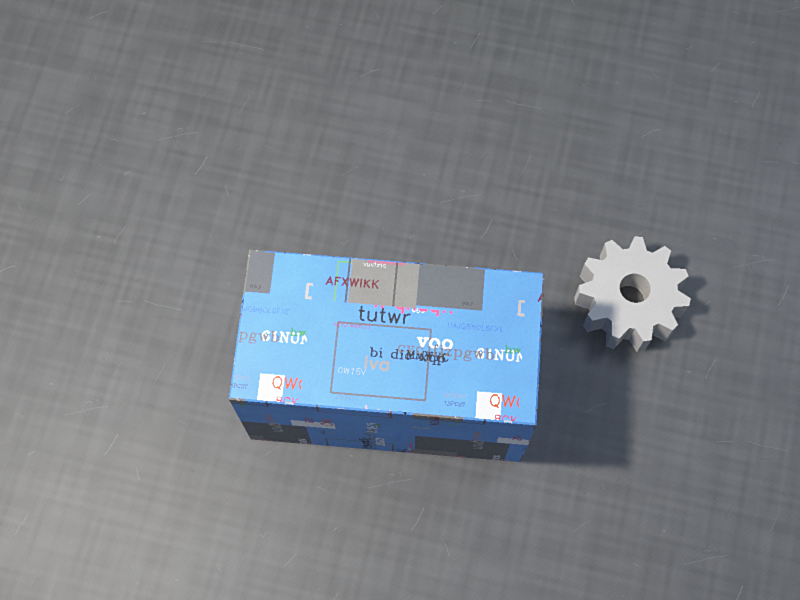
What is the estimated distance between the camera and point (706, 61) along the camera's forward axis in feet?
2.167

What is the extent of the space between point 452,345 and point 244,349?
8.8 centimetres

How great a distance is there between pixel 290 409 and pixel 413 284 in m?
0.075

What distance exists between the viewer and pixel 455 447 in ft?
1.879

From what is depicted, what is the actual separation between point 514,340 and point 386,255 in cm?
11.8

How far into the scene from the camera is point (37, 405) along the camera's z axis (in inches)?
23.71

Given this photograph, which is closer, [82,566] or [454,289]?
[454,289]

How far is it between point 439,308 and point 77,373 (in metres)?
0.191

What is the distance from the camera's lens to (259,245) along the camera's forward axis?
62.8cm

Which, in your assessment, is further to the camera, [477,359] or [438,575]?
[438,575]

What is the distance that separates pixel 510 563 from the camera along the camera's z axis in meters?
0.577

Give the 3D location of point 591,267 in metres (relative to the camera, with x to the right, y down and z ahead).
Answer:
(0.093, -0.016, 0.604)

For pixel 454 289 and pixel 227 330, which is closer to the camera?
pixel 454 289

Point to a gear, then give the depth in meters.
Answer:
(639, 276), 0.605 meters

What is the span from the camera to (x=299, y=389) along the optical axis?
52.3 centimetres

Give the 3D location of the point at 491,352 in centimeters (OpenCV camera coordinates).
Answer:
(3.9, 2.2, 52.8)

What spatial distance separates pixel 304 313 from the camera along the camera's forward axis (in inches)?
21.02

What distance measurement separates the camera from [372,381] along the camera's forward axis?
52.4 centimetres
